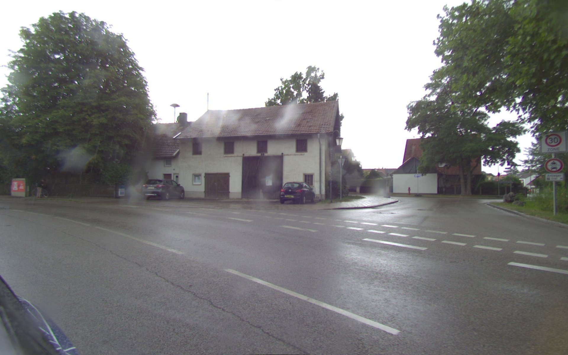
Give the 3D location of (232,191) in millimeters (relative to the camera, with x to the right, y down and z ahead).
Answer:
(-4043, 1261, 25515)

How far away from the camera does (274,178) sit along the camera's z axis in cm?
2448

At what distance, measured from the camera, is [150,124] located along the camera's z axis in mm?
27902

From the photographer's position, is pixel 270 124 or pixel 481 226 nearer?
pixel 481 226

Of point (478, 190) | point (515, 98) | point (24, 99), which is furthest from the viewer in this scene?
point (478, 190)

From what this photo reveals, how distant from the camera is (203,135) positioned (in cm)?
2592

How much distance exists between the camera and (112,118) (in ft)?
81.2

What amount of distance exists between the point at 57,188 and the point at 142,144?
796cm

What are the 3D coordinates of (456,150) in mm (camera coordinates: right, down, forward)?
(18783, -2702, 31364)

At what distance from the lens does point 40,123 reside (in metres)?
21.0

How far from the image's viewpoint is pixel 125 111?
22.8 m

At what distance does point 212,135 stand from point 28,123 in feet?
42.5

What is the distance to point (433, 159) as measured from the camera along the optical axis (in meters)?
34.3

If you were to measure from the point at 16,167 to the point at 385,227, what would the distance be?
97.3 ft

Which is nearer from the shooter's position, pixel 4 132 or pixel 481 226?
pixel 481 226

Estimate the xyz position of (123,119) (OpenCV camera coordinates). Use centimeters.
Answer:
(-1194, -426, 2255)

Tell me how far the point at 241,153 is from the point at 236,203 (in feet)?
19.2

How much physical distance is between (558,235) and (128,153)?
26.8 meters

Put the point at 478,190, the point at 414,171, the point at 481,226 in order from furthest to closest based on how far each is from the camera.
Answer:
the point at 414,171, the point at 478,190, the point at 481,226

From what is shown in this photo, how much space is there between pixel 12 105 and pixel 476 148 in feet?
131

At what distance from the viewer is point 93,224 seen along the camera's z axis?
1029cm

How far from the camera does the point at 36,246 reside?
22.4 feet

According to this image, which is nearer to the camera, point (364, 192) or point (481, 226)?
point (481, 226)
